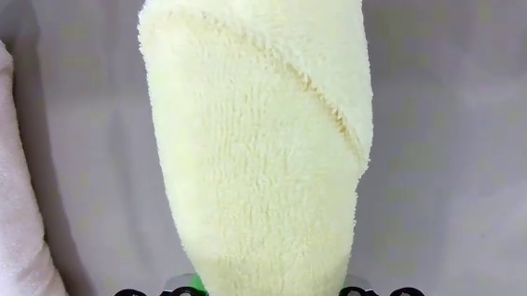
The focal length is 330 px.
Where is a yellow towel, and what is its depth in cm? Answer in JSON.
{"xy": [253, 42], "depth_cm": 7.4}
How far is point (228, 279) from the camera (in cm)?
9.2
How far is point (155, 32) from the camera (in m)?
0.079
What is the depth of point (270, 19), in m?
0.073
